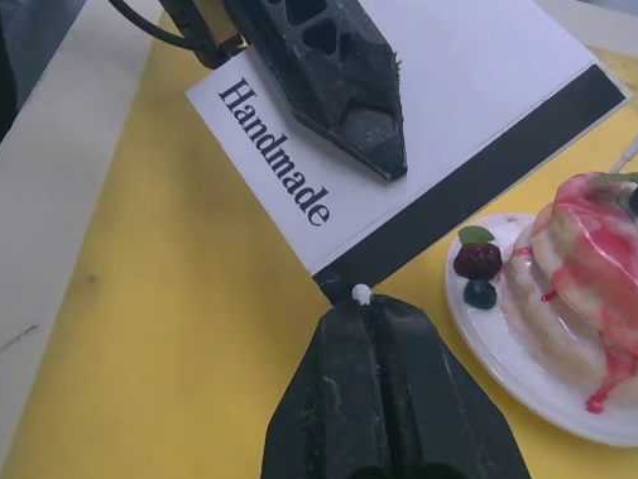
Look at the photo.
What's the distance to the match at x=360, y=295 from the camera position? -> 3.9 inches.
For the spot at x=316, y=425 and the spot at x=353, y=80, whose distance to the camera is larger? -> The spot at x=353, y=80.
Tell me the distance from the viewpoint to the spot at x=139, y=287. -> 7.5 inches.
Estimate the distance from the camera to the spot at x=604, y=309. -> 6.7 inches.
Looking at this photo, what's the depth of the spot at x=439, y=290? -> 8.8 inches.
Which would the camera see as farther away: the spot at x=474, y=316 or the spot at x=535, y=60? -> The spot at x=474, y=316.
